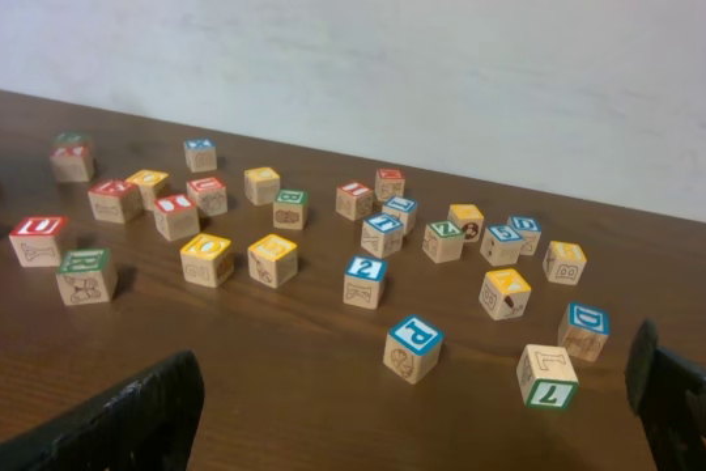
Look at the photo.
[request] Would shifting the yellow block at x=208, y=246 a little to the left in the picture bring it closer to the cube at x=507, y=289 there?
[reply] No
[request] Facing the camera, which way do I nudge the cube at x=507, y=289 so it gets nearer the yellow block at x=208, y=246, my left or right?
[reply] Right
